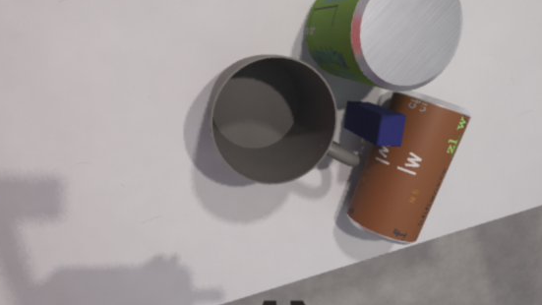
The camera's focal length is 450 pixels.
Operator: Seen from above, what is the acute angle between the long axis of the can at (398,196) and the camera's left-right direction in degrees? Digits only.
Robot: 72
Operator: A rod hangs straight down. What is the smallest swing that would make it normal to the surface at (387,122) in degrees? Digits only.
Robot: 1
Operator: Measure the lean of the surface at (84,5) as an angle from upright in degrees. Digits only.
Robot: 90
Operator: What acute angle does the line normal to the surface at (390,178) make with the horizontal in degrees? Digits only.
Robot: 44
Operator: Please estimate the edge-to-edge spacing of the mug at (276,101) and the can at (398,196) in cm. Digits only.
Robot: 2.2
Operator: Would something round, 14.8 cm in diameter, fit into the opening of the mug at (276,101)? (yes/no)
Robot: No.
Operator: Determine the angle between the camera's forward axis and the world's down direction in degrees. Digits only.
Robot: 19
